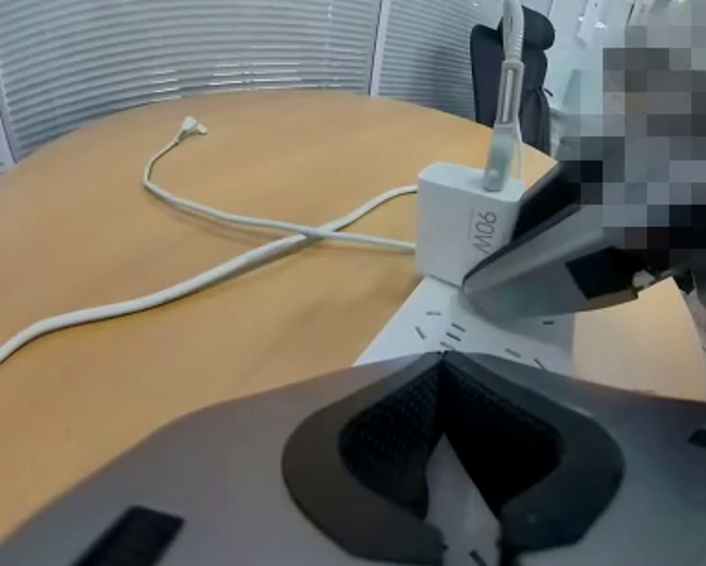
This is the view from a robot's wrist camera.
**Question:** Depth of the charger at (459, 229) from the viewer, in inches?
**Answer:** 4.6 in or so.

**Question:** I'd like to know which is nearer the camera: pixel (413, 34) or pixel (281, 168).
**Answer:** It looks like pixel (281, 168) is nearer.

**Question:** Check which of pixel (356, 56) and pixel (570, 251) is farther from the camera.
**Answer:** Pixel (356, 56) is the farther one.

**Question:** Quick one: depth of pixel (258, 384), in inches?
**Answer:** It's about 5.4 in away.

